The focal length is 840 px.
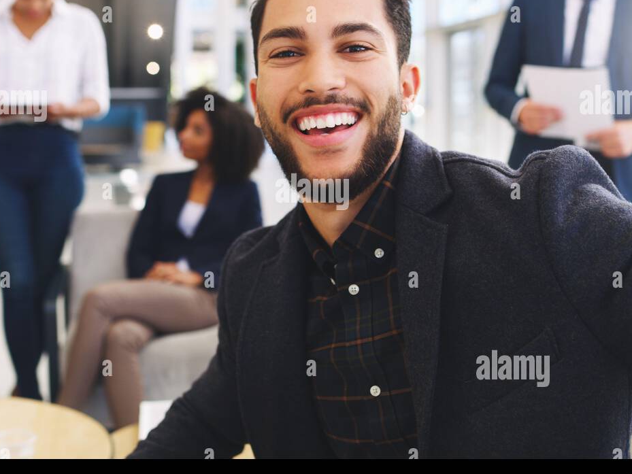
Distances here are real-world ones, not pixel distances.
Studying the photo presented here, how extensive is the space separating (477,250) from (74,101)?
8.72ft

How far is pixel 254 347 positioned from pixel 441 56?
1141cm

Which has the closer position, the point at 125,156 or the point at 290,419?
the point at 290,419

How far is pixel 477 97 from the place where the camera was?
36.6ft

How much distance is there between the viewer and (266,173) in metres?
12.5

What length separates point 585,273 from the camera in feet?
2.95

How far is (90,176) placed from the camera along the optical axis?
12698 millimetres

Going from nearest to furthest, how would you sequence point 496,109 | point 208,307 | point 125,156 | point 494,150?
point 496,109 → point 208,307 → point 494,150 → point 125,156

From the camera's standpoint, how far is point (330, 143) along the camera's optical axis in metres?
1.06

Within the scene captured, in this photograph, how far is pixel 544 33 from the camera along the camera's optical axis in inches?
96.3

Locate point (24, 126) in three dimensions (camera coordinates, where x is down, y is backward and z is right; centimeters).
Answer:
(-41, -309, -108)

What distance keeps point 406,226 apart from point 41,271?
247cm

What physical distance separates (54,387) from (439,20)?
32.5 ft

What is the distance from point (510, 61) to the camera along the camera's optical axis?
2569 millimetres

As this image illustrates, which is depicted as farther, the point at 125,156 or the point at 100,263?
the point at 125,156

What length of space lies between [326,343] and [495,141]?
364 inches

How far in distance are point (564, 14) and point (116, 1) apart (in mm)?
12420

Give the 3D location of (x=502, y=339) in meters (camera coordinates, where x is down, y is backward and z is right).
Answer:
(0.12, -0.97, 0.22)

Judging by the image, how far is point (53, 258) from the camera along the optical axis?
3233 millimetres

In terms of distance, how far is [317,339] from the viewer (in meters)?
1.15

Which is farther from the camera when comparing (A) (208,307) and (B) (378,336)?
(A) (208,307)

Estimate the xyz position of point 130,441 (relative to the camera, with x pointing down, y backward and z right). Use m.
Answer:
(0.50, -2.03, -0.45)

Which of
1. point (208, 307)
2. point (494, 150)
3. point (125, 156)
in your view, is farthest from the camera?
point (125, 156)
